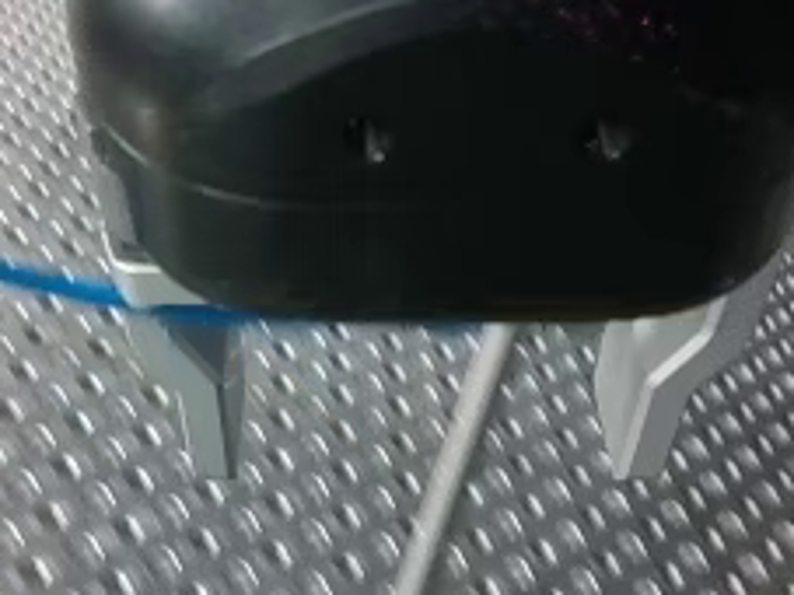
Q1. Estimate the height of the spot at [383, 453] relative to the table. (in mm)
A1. 0

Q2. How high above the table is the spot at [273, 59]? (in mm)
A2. 176

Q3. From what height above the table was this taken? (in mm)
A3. 201

